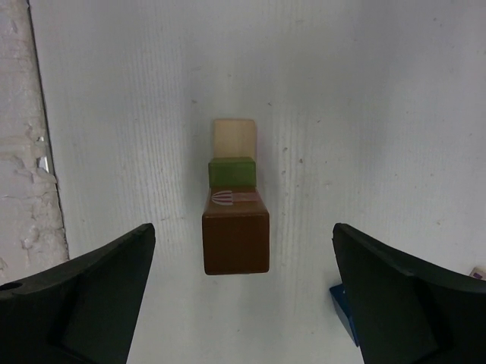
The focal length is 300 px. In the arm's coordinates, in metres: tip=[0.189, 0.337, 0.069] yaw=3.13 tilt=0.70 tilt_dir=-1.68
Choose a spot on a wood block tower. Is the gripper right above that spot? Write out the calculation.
Wood block tower: at (236, 216)
Spot straight below the gripper: (246, 222)
Offset right in the picture ≈ -0.005 m
Offset up in the picture ≈ 0.008 m
Picture right, in the arm's axes = (cos(yaw), sin(yaw)) = (cos(3.13), sin(3.13)) = (-1.000, 0.012)
Picture up, in the arm's axes = (-sin(yaw), cos(yaw)) = (-0.012, -1.000)
Move = offset right * picture right + offset up * picture up = -0.005 * (-1.000, 0.012) + 0.008 * (-0.012, -1.000) = (0.005, -0.008) m
New position = tip + move = (0.189, 0.337) + (0.005, -0.008) = (0.194, 0.329) m
Distance to move = sqrt(0.005^2 + (-0.008)^2) = 0.009 m
Lined up (within 0.02 m)? 0.009 < 0.02, so yes
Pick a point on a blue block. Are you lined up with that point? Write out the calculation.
Blue block: at (342, 313)
Spot straight below the gripper: (246, 222)
Offset right in the picture ≈ 0.083 m
Offset up in the picture ≈ -0.101 m
Picture right, in the arm's axes = (cos(yaw), sin(yaw)) = (cos(3.13), sin(3.13)) = (-1.000, 0.012)
Picture up, in the arm's axes = (-sin(yaw), cos(yaw)) = (-0.012, -1.000)
Move = offset right * picture right + offset up * picture up = 0.083 * (-1.000, 0.012) + (-0.101) * (-0.012, -1.000) = (-0.082, 0.102) m
New position = tip + move = (0.189, 0.337) + (-0.082, 0.102) = (0.107, 0.439) m
Distance to move = sqrt((-0.082)^2 + 0.102^2) = 0.131 m
Lined up (within 0.02 m)? 0.131 >= 0.02, so no
